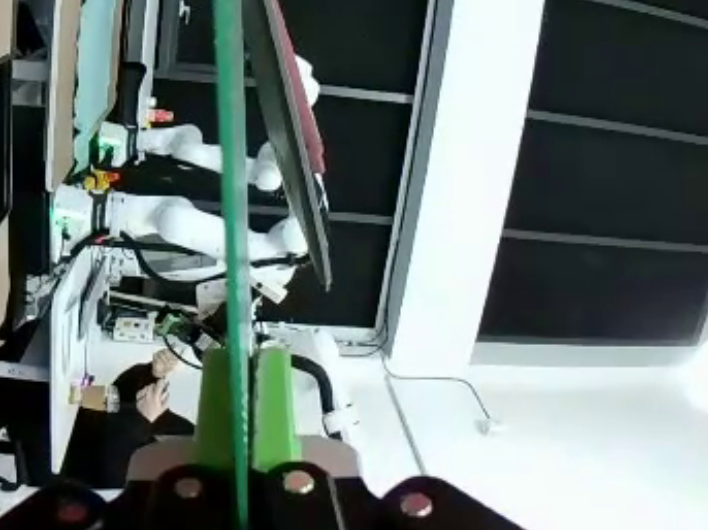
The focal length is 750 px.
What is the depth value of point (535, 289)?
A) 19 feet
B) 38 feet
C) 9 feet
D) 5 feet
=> A) 19 feet
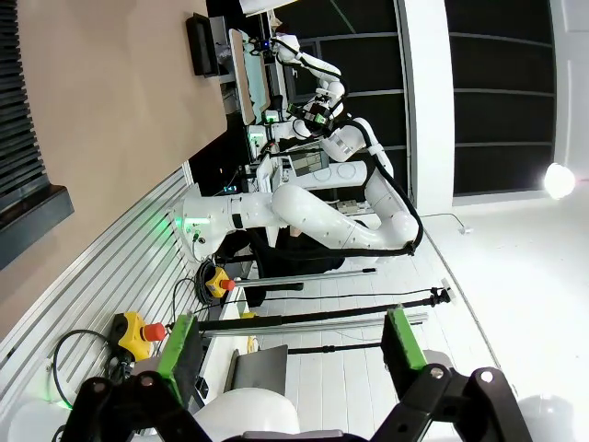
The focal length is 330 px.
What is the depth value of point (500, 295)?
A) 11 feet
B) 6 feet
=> A) 11 feet
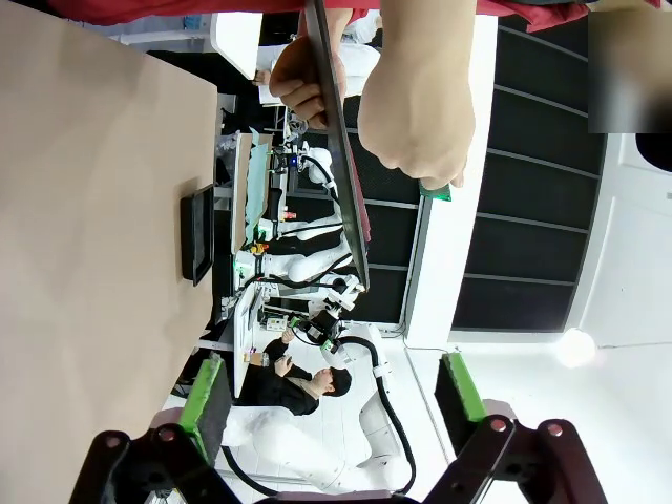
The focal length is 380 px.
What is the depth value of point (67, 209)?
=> 1 foot.
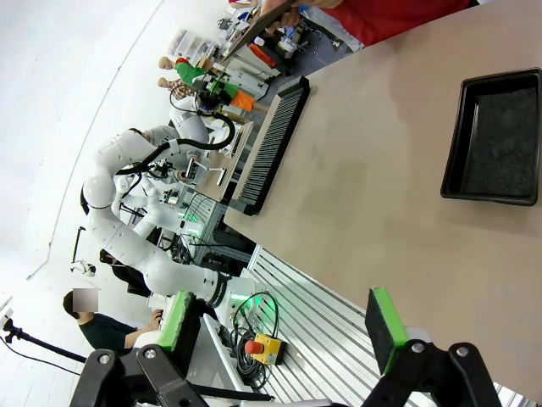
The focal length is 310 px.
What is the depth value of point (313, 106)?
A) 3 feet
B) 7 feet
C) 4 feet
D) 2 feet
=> A) 3 feet
